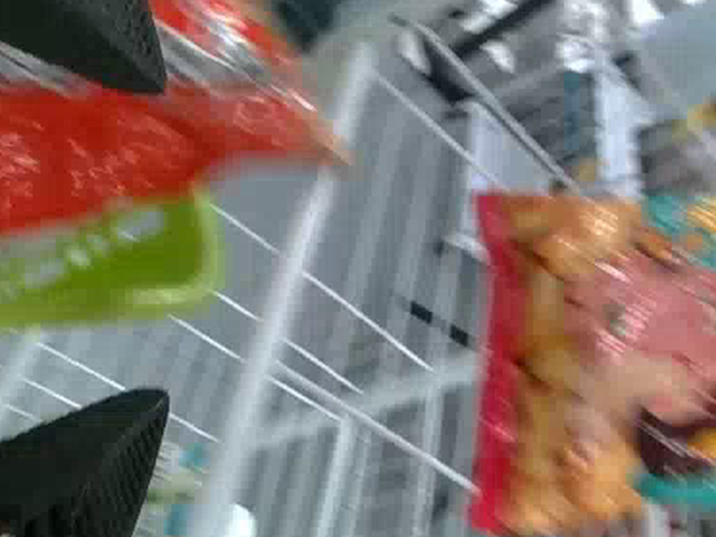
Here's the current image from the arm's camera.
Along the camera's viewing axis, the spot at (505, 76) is 229.1 centimetres out.
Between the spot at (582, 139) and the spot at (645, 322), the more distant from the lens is the spot at (582, 139).
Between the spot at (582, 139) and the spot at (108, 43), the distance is 182.9 centimetres.
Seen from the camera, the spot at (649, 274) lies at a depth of 31.9 centimetres.
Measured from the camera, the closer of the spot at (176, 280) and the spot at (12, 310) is the spot at (12, 310).
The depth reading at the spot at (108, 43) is 13.2 centimetres.
